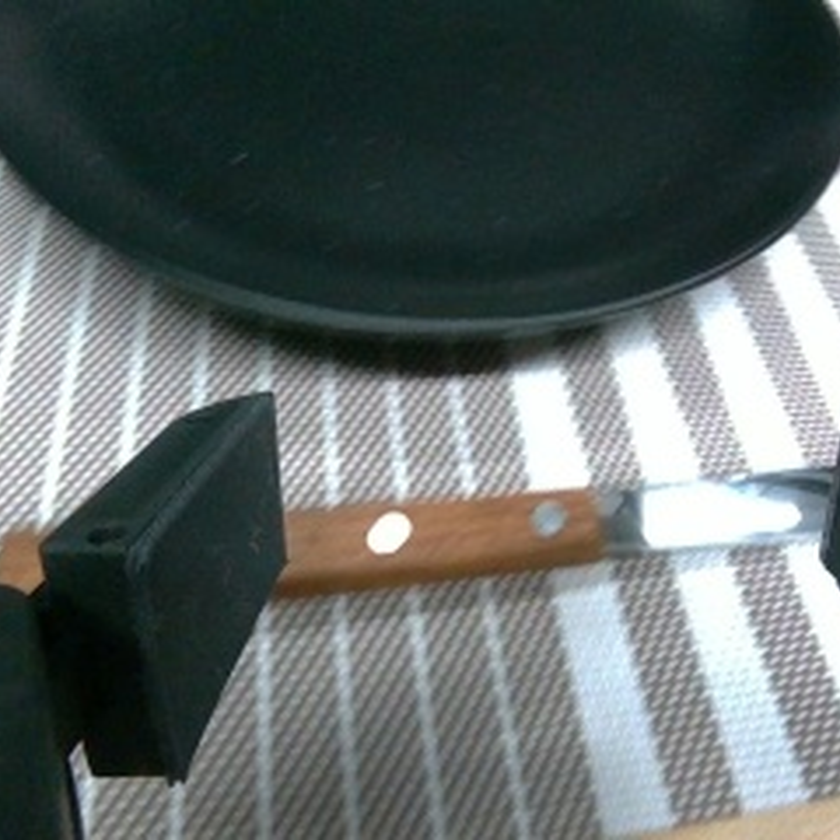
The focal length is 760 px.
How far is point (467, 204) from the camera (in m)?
0.177
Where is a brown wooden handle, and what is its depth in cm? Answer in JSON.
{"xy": [358, 547], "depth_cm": 12.6}
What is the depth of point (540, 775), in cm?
12.0
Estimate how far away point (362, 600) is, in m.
0.133
